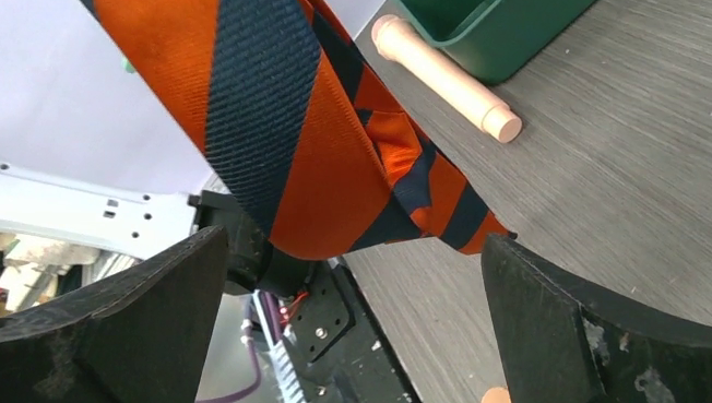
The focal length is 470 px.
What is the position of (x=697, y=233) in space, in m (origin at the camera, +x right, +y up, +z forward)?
(0.212, -0.020, 0.289)

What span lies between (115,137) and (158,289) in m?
0.662

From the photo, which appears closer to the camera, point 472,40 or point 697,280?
point 697,280

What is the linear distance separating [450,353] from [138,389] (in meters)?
0.319

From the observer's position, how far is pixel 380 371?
41.5cm

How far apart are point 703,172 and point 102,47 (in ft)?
2.147

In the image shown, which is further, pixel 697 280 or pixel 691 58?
pixel 691 58

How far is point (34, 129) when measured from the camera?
63.0cm

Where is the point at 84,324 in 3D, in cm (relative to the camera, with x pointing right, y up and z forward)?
(-4.4, -2.0, 7.6)

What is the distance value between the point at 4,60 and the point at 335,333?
51.7 centimetres

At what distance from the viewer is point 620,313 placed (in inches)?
3.22

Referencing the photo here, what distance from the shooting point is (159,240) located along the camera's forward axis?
406 mm

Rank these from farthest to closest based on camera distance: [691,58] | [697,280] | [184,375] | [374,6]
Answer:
[374,6], [691,58], [697,280], [184,375]

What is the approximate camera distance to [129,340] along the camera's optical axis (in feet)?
0.294

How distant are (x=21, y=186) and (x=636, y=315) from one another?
0.436m

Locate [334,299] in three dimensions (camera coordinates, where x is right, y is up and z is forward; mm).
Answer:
(-21, -98, 475)

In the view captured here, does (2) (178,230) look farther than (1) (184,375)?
Yes

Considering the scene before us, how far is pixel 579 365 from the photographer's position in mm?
84

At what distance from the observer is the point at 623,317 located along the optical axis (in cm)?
8.0

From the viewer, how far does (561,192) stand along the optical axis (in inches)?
14.15

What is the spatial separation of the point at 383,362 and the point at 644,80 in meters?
0.308

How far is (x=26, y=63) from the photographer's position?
1.901 feet

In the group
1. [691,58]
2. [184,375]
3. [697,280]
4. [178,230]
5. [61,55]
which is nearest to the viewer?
[184,375]
